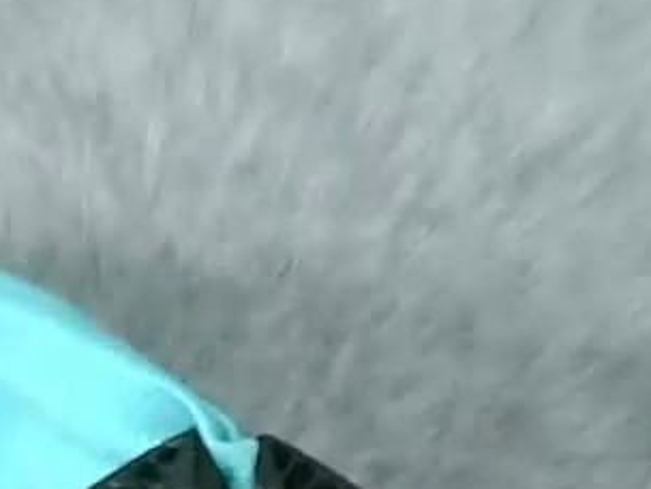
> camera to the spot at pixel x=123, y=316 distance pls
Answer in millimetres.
About 185 millimetres from the camera.
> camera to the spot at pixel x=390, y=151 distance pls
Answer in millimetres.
About 184 millimetres from the camera.
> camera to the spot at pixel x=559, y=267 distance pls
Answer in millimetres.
About 189 millimetres from the camera.
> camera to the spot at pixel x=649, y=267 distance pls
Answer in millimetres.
About 190 millimetres from the camera.
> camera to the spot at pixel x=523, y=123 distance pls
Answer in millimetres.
About 185 millimetres from the camera.
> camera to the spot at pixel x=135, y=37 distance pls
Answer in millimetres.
About 179 millimetres from the camera.
